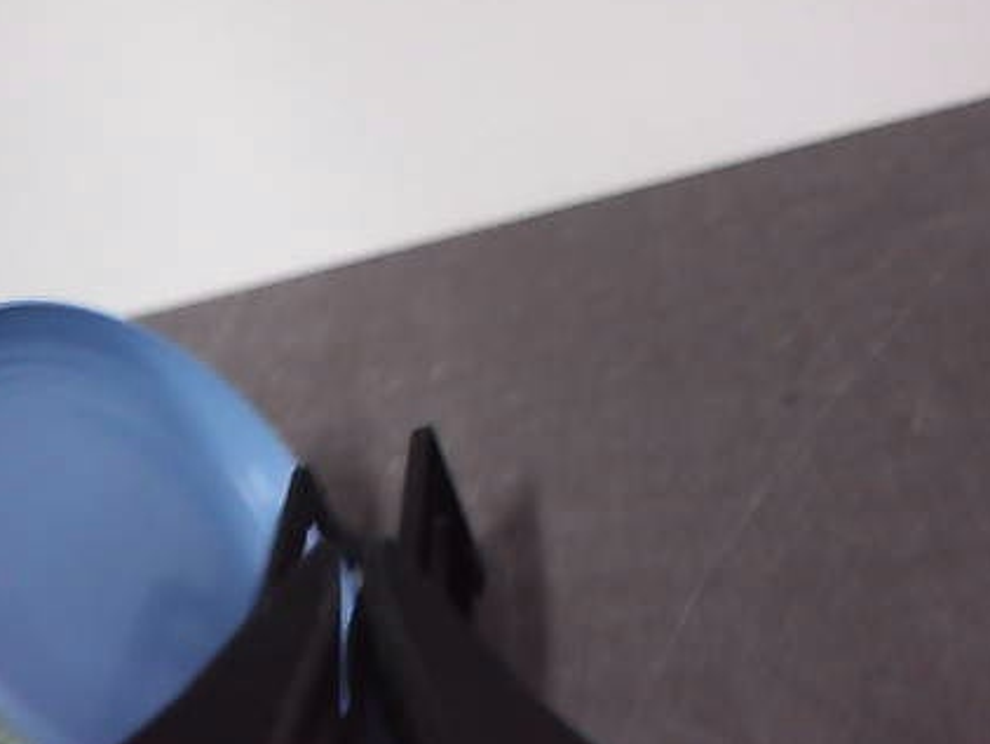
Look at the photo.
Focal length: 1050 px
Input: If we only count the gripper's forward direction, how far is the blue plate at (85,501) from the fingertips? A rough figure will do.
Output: Close to 0.24 meters.
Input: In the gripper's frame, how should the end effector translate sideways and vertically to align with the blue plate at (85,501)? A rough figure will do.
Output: You'd move 0.10 meters to the left and 0.13 meters down.
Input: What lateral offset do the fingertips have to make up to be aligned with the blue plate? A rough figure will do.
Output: Estimate: 0.10 meters to the left.
